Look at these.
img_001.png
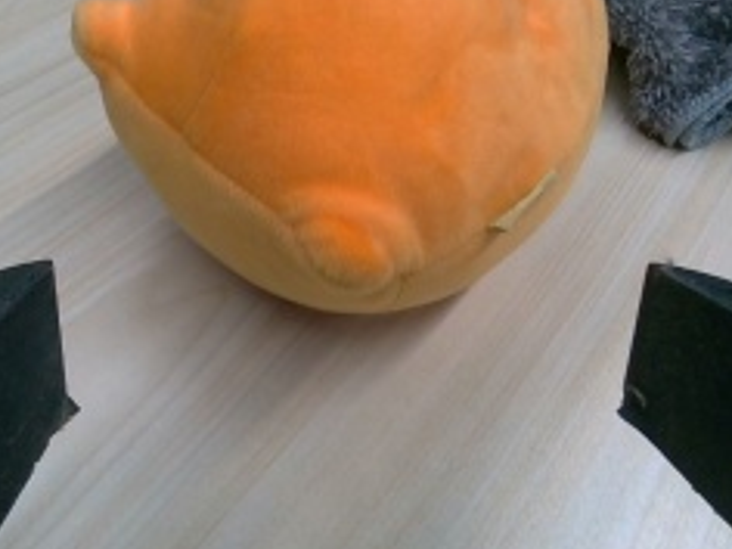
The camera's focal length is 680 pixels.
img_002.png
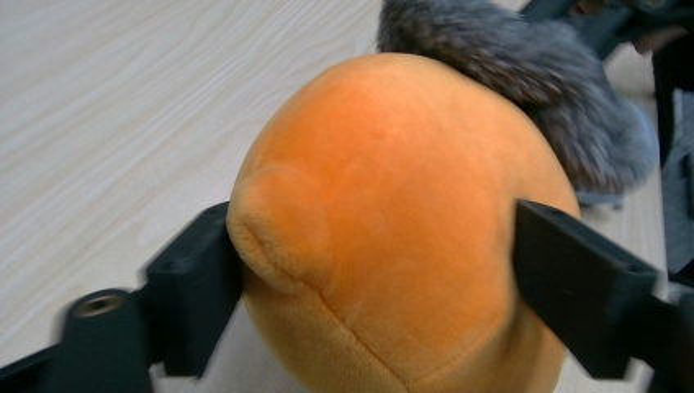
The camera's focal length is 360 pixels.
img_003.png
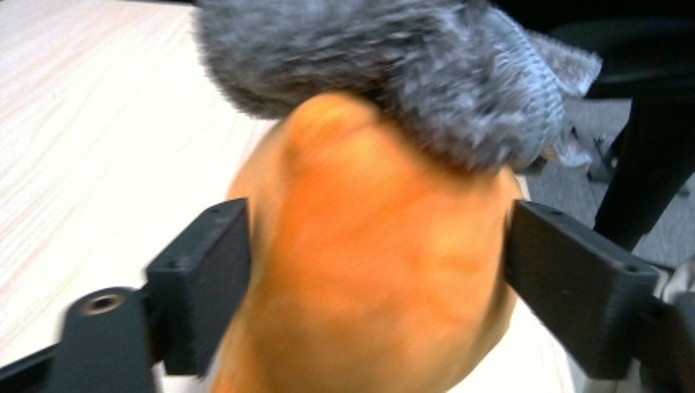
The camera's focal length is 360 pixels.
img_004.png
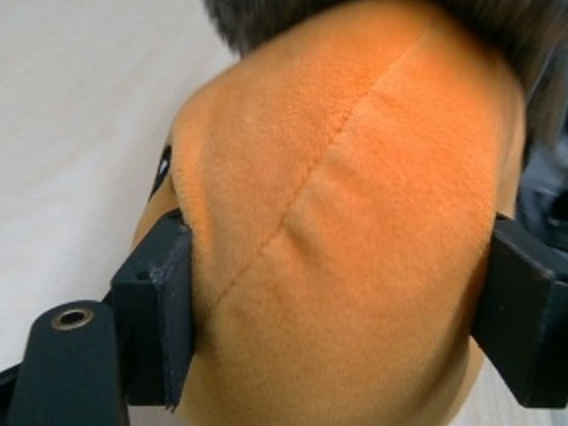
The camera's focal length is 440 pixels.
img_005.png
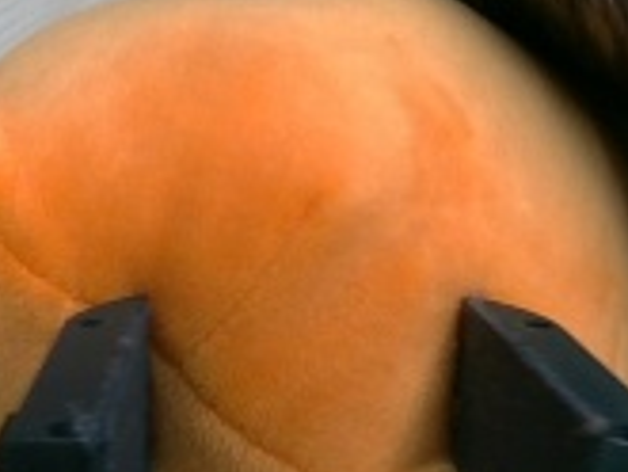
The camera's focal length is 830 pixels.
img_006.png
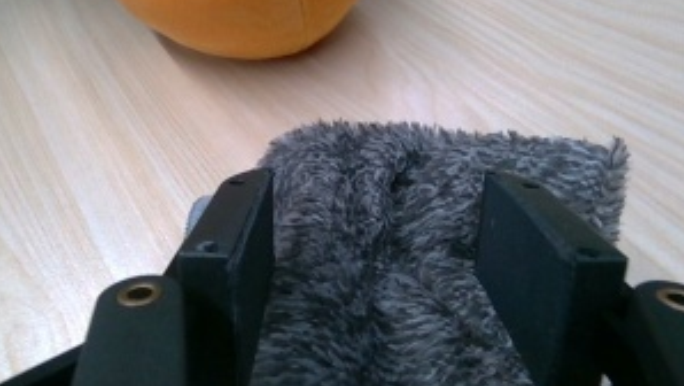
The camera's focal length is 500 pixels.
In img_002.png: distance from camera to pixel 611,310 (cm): 6.2
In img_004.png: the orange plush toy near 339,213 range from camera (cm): 7.6
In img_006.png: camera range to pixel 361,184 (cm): 12.7
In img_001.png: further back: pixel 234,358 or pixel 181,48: pixel 234,358
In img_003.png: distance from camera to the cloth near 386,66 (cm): 10.0
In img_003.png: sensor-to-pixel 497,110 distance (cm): 9.3
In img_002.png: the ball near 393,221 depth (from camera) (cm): 8.5
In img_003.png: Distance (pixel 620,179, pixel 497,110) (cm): 39.4
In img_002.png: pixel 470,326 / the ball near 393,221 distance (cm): 3.1
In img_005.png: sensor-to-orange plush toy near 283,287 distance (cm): 9.2
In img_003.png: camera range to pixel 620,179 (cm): 38.9
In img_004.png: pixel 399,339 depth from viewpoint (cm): 7.7
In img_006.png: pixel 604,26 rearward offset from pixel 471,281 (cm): 13.1
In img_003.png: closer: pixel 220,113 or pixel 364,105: pixel 364,105
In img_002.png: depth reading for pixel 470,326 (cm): 8.5
